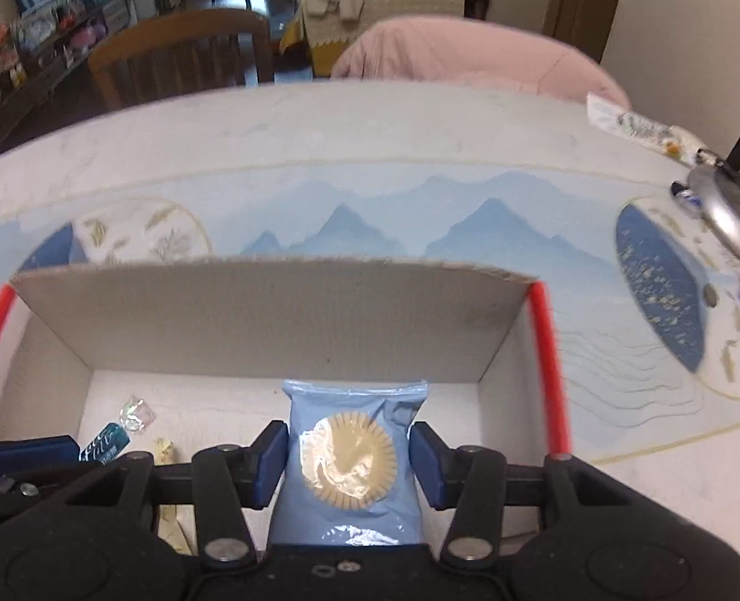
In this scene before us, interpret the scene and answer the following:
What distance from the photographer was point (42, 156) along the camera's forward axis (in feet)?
1.396

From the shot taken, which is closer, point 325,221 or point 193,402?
point 193,402

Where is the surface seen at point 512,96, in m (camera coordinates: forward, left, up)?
(0.476, -0.189, 0.271)

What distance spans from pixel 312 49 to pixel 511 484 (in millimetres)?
1911

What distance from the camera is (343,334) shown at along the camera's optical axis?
20.9cm

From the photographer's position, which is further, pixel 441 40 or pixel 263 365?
pixel 441 40

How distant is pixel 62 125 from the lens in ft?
6.274

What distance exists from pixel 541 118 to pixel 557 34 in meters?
1.761

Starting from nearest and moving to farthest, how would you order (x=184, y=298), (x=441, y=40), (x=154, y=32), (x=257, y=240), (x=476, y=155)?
(x=184, y=298) < (x=257, y=240) < (x=476, y=155) < (x=441, y=40) < (x=154, y=32)

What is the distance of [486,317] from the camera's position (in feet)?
0.629

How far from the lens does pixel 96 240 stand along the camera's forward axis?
0.325 meters

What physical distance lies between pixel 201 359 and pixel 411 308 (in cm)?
13.0

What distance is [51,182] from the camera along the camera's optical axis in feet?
1.265

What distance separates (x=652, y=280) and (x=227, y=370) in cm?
35.5

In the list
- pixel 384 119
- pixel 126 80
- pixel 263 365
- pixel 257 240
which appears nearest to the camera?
pixel 263 365

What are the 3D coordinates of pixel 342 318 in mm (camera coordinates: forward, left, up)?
(199, 13, -8)

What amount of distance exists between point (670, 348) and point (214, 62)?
99.7 cm

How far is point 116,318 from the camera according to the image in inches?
7.77

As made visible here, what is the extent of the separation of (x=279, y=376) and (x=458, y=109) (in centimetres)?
37.0

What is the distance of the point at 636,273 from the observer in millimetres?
312

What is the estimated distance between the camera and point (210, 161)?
1.253ft

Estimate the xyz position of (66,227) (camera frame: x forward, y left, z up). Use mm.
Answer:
(337, 309, 82)

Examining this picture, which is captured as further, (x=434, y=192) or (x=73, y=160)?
(x=73, y=160)
